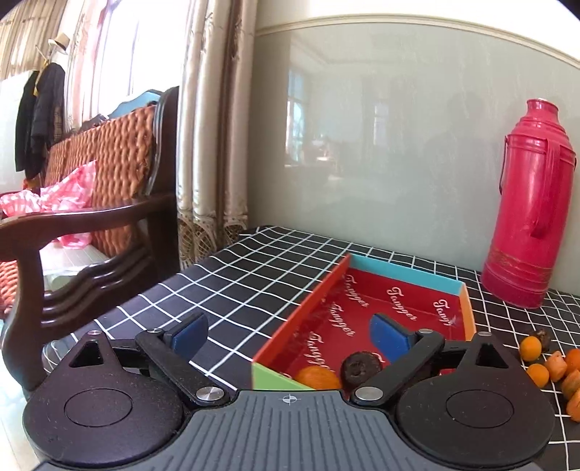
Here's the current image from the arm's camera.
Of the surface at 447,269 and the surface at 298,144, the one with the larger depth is the surface at 298,144.
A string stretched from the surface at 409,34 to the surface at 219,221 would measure 0.633 m.
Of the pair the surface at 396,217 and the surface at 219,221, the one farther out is the surface at 219,221.
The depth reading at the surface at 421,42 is 0.402 m.
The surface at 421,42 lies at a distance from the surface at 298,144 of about 0.388 m.
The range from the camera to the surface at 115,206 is 0.533 m.
